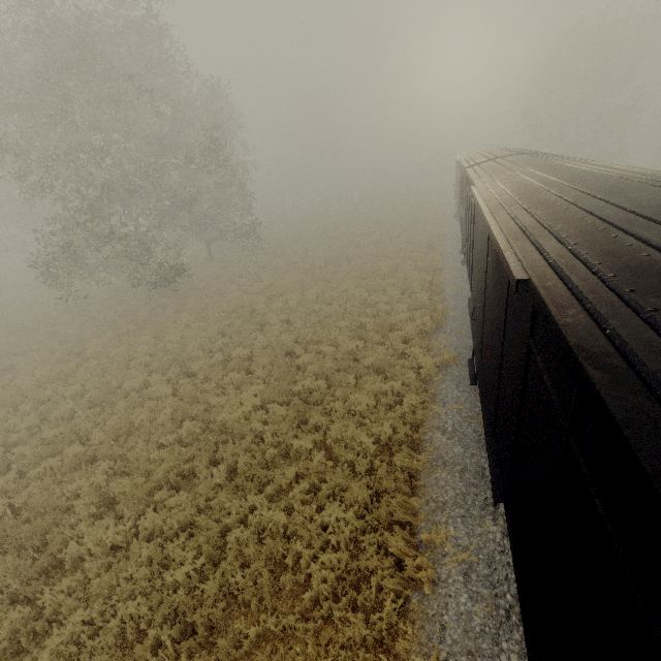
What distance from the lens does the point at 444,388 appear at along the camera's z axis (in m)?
9.54

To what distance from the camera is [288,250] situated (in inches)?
1103

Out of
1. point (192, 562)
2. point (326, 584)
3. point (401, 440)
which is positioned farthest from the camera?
point (401, 440)

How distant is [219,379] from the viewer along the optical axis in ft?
40.6

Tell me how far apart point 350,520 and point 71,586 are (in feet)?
18.8

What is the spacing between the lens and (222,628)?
5609mm

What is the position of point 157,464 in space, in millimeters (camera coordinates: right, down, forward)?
(-4547, 3516, 8688)

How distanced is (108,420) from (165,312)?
10.1 m

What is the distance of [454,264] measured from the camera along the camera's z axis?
18.1 meters

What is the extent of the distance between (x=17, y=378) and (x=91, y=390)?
5.05 meters

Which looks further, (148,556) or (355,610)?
(148,556)

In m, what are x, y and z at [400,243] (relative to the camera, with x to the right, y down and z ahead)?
(5.25, -6.57, 24.88)

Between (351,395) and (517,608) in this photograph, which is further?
(351,395)

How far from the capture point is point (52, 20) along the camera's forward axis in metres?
14.9

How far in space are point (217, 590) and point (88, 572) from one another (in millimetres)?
2878

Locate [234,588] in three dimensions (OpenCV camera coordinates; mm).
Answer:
(-1757, 4739, 6078)

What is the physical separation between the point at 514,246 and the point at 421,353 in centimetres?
768

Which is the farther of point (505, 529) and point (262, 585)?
point (262, 585)

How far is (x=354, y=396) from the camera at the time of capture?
31.7 ft

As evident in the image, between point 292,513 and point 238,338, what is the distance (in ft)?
30.1

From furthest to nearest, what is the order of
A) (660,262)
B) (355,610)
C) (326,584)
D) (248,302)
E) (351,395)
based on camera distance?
1. (248,302)
2. (351,395)
3. (326,584)
4. (355,610)
5. (660,262)

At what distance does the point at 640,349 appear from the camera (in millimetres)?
1990

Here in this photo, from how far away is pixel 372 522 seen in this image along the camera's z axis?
671 cm
